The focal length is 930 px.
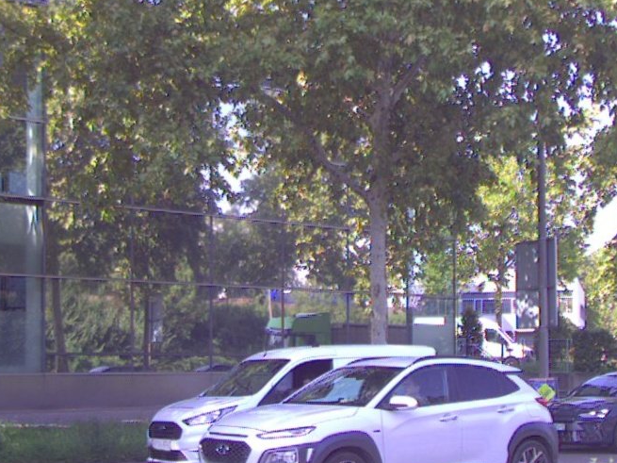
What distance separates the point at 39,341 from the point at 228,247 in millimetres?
17169

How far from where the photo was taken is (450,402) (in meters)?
9.64

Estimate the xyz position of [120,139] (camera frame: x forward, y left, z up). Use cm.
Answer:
(1779, 361, 168)

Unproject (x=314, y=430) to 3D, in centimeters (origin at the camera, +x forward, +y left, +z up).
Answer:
(847, -5, -177)

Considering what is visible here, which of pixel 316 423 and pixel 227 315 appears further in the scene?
pixel 227 315

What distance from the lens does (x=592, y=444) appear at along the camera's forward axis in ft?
55.5

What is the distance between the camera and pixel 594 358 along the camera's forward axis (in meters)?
37.7

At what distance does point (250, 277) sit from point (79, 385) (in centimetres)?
1651

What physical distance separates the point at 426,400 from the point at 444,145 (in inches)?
354

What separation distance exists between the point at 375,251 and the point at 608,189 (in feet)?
40.7

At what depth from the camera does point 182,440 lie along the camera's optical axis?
1186 centimetres

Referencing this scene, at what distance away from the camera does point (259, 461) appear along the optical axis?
8363mm

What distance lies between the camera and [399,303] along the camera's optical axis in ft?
127

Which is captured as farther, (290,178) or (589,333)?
(589,333)

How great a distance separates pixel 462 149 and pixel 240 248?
2247cm

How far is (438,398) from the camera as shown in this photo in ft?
31.6

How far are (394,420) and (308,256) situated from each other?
33.0 meters

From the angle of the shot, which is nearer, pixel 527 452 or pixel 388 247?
pixel 527 452

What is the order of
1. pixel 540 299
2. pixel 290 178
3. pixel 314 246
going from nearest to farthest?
pixel 540 299, pixel 290 178, pixel 314 246

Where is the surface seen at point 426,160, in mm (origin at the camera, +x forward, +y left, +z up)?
(18096, -2215, 1260)

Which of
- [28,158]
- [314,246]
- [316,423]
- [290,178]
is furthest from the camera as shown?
[314,246]

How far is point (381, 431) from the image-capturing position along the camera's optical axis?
29.4 feet

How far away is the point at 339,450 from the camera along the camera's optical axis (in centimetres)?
869
